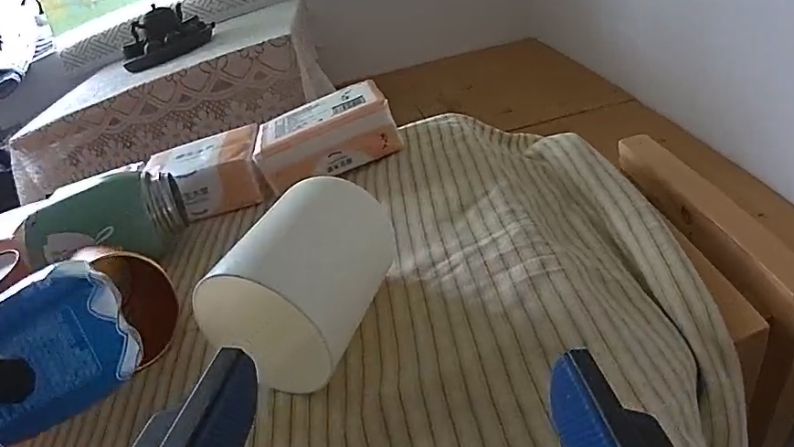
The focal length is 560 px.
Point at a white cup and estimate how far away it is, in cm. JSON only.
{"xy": [289, 296], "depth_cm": 22.6}
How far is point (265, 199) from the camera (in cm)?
45.8
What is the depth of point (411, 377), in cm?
24.5
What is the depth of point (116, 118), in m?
1.075
